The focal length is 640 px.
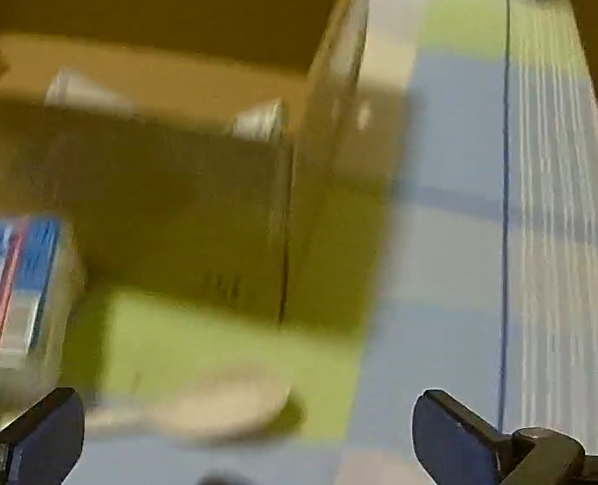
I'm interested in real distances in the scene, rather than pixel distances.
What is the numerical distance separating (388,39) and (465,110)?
98 millimetres

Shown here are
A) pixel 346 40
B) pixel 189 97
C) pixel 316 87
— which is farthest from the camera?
pixel 189 97

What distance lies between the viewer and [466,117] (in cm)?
44.7

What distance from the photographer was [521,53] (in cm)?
50.9

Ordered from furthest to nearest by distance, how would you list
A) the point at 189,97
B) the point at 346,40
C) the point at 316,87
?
the point at 189,97 → the point at 346,40 → the point at 316,87

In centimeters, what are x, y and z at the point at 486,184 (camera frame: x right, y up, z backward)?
(12.2, 3.8, -40.7)

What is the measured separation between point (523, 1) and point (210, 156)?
0.458 meters

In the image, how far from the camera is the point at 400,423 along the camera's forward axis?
0.980 ft

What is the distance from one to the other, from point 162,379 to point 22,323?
7.8 centimetres

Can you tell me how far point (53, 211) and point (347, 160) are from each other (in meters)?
0.192

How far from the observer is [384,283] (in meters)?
0.351

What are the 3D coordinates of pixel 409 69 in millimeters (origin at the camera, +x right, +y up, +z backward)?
(85, 132, -479)

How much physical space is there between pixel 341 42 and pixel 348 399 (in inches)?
6.78

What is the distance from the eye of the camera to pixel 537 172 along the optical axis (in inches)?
16.45

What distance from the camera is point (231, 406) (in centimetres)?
28.7

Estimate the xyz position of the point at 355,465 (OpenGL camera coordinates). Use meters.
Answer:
(0.027, -0.102, -0.283)

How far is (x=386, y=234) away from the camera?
1.225 ft

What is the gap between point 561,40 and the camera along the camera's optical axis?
1.745ft

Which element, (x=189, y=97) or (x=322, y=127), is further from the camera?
(x=189, y=97)

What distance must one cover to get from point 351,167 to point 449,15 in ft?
0.743

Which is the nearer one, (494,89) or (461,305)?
(461,305)

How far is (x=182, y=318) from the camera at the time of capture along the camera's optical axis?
32.8 cm

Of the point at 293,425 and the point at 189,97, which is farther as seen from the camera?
the point at 189,97
